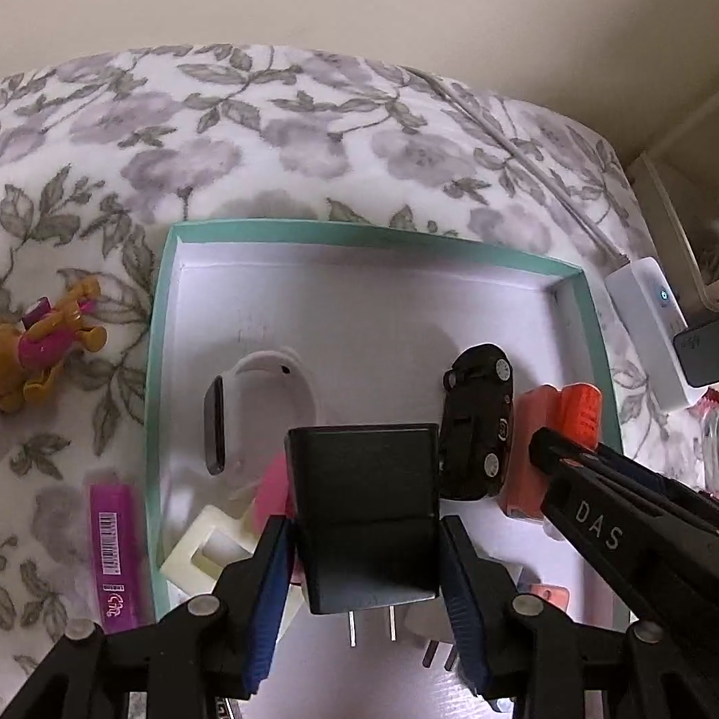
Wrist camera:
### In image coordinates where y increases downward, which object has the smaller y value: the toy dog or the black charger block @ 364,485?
The toy dog.

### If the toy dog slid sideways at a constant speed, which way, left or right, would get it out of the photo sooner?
Left.

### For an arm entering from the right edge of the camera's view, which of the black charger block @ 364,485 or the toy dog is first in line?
The black charger block.

